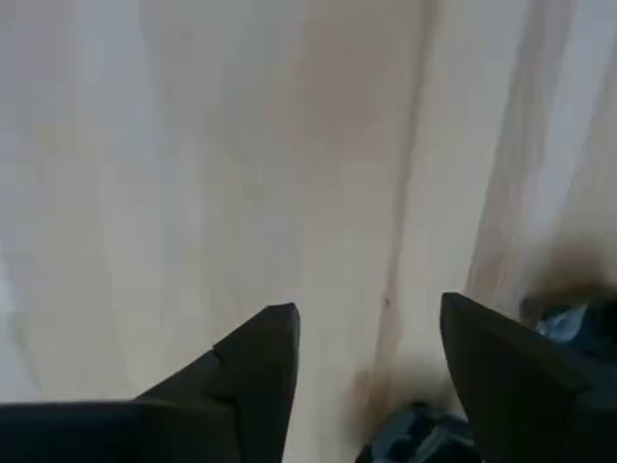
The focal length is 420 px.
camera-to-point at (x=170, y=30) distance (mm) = 170
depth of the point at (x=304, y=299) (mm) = 231
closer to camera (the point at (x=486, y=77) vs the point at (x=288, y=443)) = point at (x=486, y=77)
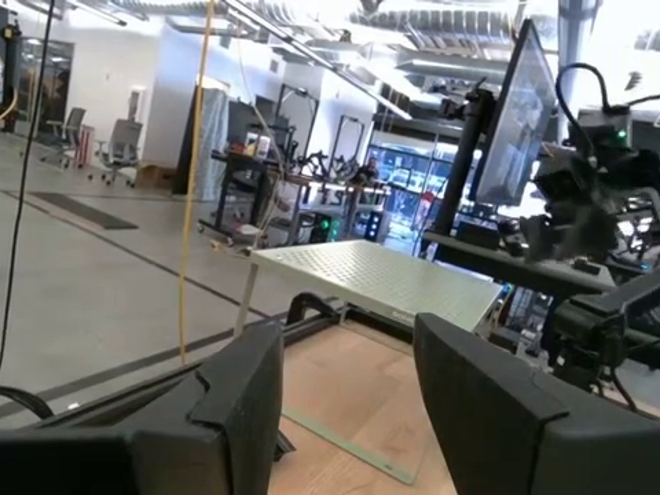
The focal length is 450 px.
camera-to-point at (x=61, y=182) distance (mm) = 5170
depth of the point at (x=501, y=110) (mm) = 1054
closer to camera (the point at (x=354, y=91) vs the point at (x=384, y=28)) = point at (x=384, y=28)
